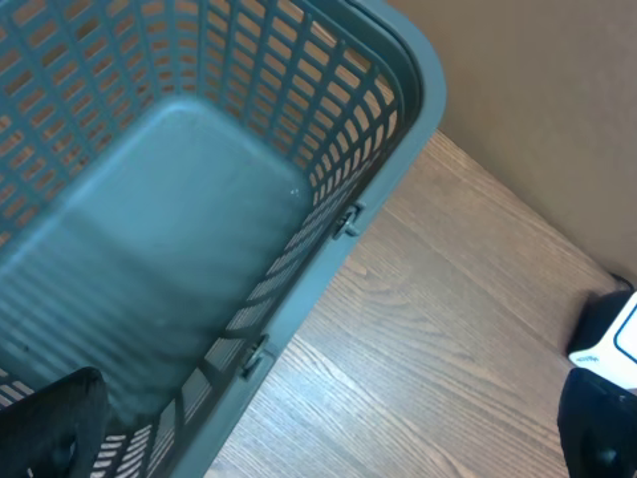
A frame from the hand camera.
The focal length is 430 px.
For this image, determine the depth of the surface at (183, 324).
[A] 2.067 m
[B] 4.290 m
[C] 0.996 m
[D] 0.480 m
D
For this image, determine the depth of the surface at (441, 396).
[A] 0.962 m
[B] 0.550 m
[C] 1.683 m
B
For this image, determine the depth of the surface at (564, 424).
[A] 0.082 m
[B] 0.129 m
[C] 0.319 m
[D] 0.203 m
A
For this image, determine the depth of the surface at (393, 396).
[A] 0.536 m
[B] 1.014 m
A
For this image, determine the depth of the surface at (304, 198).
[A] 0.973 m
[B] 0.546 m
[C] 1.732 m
B
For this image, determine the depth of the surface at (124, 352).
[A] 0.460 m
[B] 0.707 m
A
